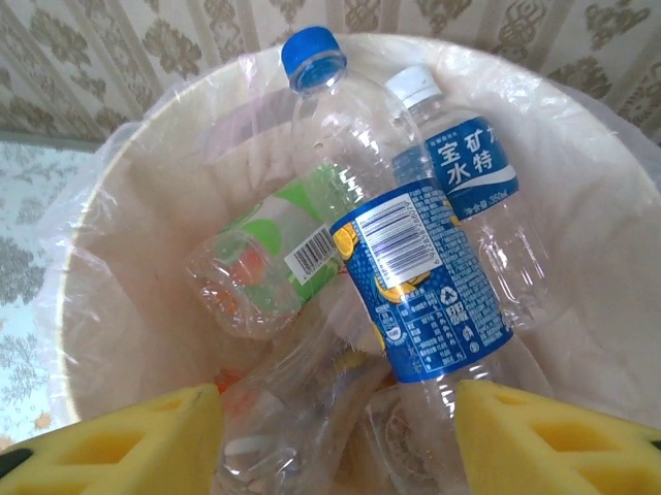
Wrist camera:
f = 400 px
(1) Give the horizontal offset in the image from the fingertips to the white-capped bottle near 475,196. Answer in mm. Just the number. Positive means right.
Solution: +75
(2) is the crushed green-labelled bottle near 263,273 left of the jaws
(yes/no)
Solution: yes
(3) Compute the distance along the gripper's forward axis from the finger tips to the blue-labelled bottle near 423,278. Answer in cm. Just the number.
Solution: 7.2
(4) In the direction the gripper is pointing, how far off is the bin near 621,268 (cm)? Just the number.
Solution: 9.4
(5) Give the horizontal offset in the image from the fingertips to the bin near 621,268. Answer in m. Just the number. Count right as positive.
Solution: +0.134
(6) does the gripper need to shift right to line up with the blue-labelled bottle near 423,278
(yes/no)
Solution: yes
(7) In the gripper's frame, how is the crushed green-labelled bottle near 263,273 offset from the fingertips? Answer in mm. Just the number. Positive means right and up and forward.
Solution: -35, -24, +105
